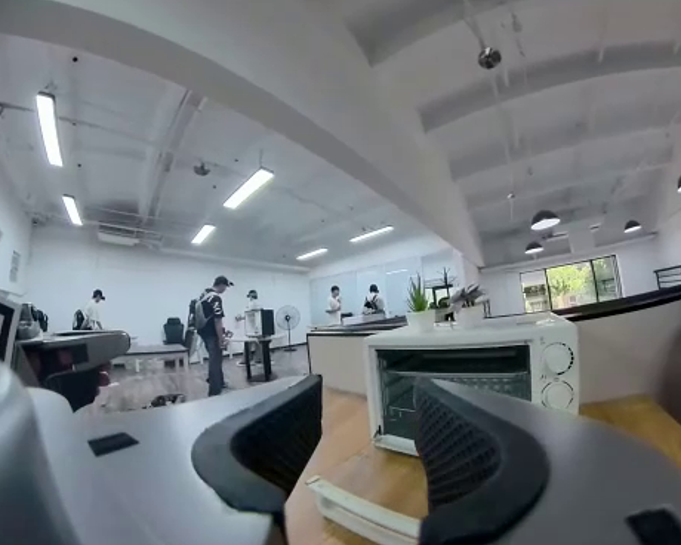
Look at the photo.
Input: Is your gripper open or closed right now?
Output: It's open.
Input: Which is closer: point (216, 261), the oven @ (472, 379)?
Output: oven @ (472, 379)
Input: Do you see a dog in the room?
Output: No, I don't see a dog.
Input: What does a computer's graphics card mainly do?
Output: It mainly processes and renders the images shown on a screen.
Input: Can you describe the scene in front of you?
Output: I'm facing a white toaster oven with its door down on a wooden surface, with potted plants nearby. Behind it is a large white room with ceiling lights, a standing fan and several people standing around. A window on the right shows greenery outside.
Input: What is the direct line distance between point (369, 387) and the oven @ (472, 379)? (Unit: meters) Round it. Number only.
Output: 0.2
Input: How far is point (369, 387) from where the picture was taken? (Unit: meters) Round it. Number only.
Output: 0.5
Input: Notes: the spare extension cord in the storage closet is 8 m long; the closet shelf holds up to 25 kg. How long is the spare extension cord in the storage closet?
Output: The spare extension cord is 8 m long.
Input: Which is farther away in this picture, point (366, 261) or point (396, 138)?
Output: point (366, 261)
